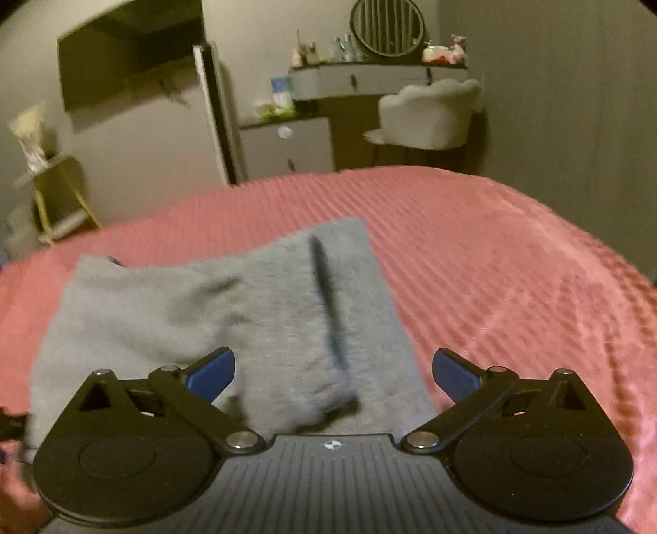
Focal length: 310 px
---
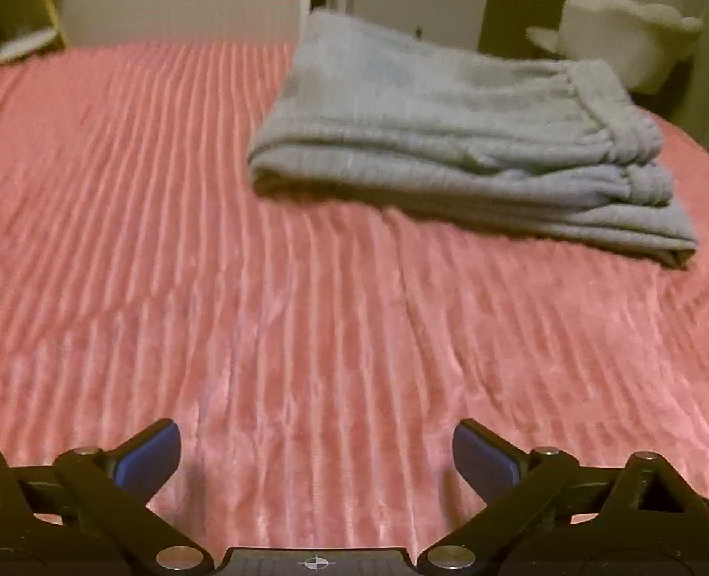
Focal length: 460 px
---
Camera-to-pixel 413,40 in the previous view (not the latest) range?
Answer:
Roughly 131.8 centimetres.
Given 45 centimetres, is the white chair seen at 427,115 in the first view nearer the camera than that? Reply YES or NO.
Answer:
NO
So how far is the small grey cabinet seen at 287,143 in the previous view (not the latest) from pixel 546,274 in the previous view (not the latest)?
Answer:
approx 128.4 centimetres
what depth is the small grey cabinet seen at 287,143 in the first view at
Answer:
Roughly 129.8 centimetres.
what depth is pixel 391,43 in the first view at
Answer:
The depth is 132.1 centimetres.
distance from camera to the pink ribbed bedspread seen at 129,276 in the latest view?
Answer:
That's 23.0 centimetres.
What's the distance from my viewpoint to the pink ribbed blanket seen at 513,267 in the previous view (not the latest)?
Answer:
I'd say 28.0 centimetres.
